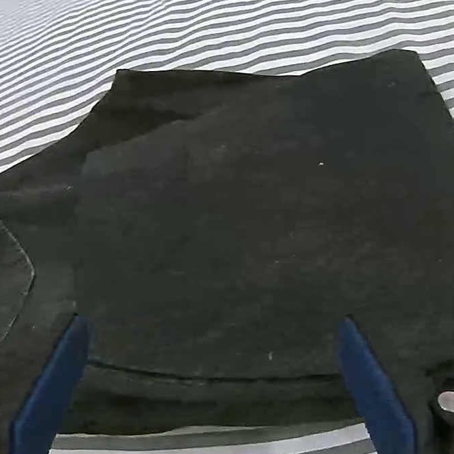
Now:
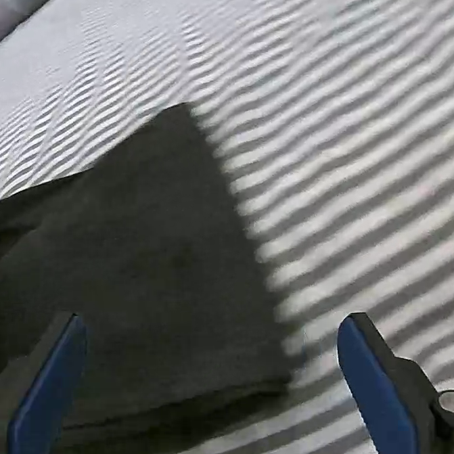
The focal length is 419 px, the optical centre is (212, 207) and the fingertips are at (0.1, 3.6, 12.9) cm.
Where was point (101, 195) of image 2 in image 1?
[295, 109]
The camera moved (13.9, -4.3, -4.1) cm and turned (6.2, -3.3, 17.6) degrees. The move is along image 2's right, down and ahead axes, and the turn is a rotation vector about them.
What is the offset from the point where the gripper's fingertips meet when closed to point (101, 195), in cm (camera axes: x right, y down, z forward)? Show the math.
Match in image 1: (295, 109)
Lens distortion: small
Without the rotation = (295, 109) rotated by (-6.2, 3.3, -17.6) degrees = (291, 131)
Parallax in x = 291 - 101 = 190 px
Pixels from centre = 291 - 212 = 79 px
Depth = (focal length * move right - pixels from centre * move ahead) / parallax = (419 * 13.9 - 79 * (-4.1)) / 190 = (5824.1 - (-323.9)) / 190 = 6148 / 190 = 32.4 cm
Right of the camera ~ -8.8 cm
Down from the camera ~ -0.9 cm
From the fingertips = (right, down, depth) - fingertips = (-8.8, -0.9, 32.4) - (0.1, 3.6, 12.9) = (-8.9, -4.5, 19.5) cm
Is that point where the fingertips would close? no
